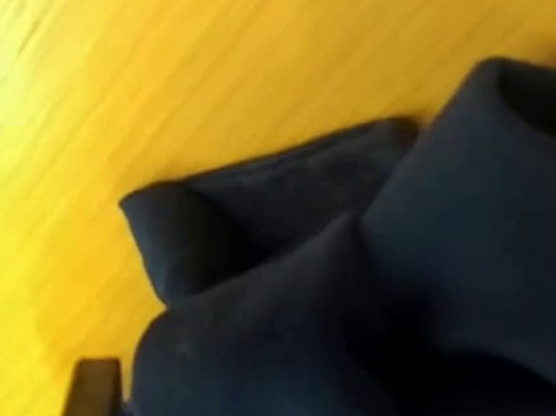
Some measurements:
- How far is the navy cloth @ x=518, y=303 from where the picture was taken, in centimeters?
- 16.0 cm
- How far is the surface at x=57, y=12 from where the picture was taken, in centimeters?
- 22.5 cm
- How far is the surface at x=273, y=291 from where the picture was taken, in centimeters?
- 17.4 cm
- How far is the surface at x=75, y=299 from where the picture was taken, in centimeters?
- 26.8 cm
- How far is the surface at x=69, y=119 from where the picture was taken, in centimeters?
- 23.8 cm
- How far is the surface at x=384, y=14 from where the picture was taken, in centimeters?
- 20.5 cm
